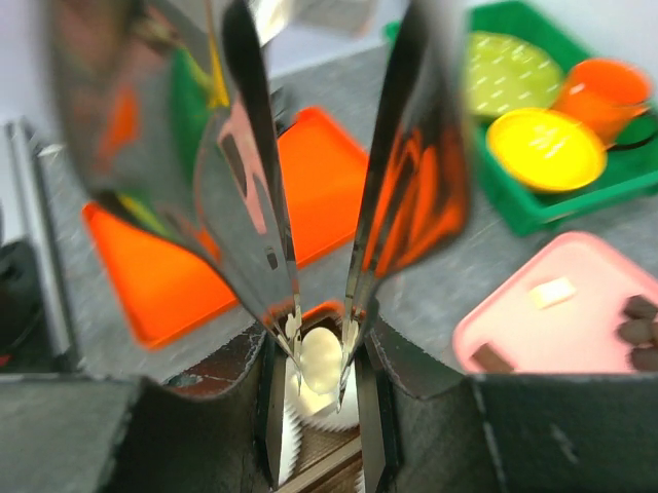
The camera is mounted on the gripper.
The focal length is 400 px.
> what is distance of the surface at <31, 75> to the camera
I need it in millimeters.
511 millimeters
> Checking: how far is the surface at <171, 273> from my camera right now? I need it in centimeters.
42.2 centimeters
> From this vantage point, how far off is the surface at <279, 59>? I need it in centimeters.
61.3 centimeters
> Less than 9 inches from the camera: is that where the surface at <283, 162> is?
No
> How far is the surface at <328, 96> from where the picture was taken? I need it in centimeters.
58.0 centimeters
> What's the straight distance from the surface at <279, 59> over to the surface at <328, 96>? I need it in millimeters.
108 millimeters
